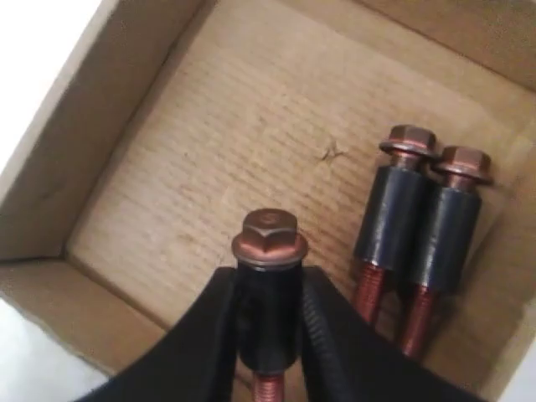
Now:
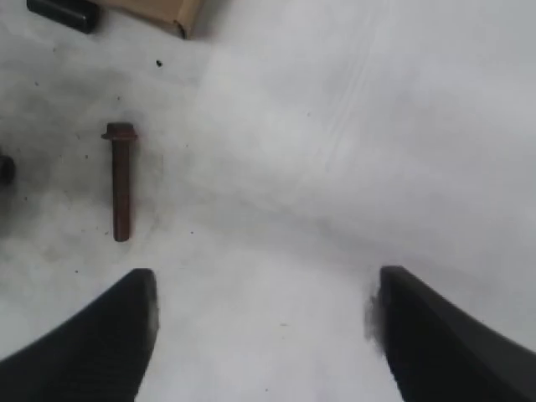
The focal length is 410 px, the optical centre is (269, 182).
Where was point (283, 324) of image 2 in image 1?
out of view
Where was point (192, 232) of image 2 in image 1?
out of view
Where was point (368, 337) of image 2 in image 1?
out of view
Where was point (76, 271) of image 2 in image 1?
out of view
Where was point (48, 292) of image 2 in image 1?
out of view
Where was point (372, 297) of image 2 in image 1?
out of view
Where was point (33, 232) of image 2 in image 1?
out of view
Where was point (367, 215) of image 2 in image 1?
out of view
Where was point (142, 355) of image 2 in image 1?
on the gripper
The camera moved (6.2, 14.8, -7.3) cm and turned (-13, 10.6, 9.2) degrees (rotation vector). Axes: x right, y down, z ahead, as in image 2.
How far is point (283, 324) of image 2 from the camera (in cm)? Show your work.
In image 1: out of view, so can't triangulate
Depth by eye ≈ 27.8 cm
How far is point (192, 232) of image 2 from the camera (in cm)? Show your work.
In image 1: out of view, so can't triangulate
Depth by eye ≈ 26.6 cm
